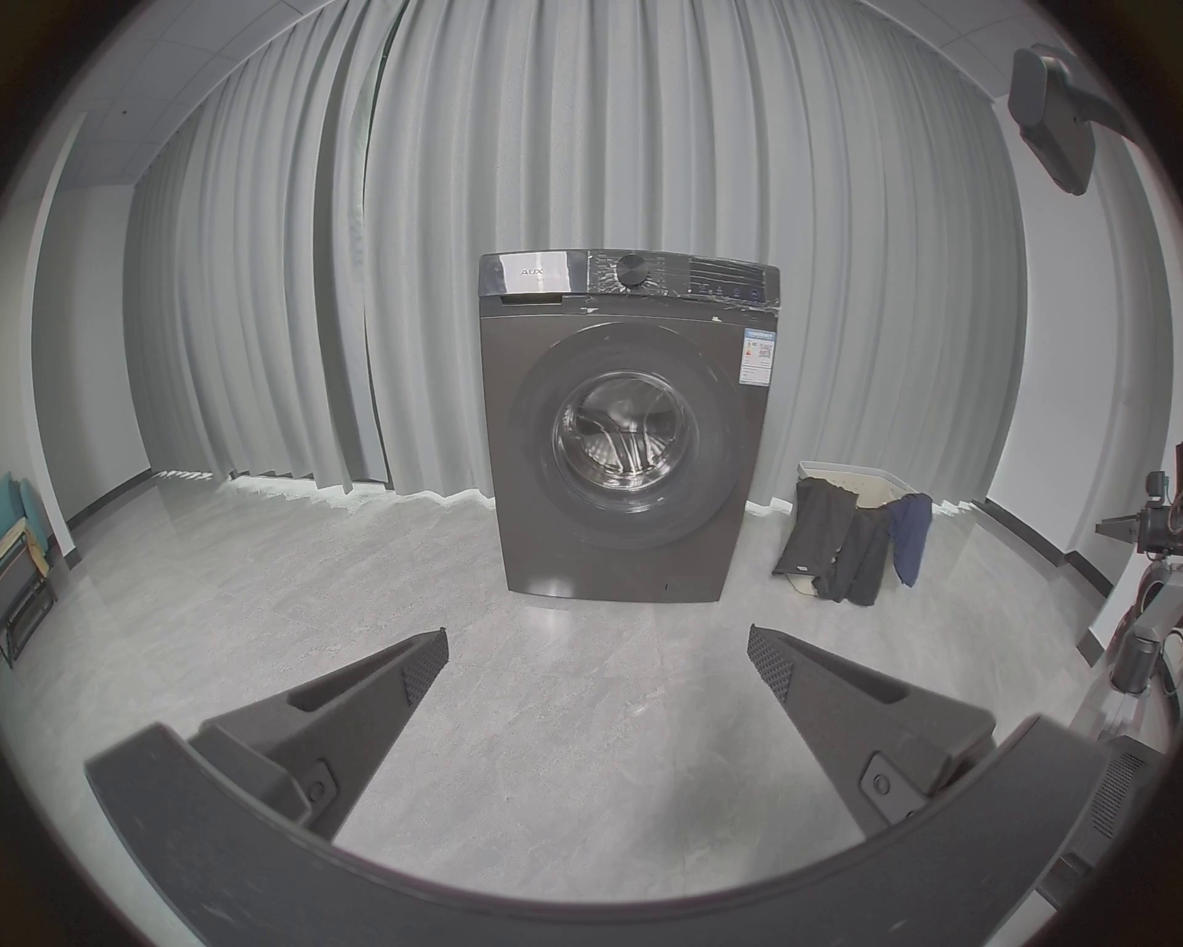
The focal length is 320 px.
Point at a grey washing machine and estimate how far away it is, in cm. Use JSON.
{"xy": [630, 366], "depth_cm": 60.2}
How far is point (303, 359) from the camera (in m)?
0.99
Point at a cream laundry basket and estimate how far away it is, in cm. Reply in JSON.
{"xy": [877, 488], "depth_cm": 87.4}
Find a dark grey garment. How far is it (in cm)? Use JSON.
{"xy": [823, 504], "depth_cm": 71.7}
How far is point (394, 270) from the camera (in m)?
0.96
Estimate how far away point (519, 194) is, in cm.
87.3
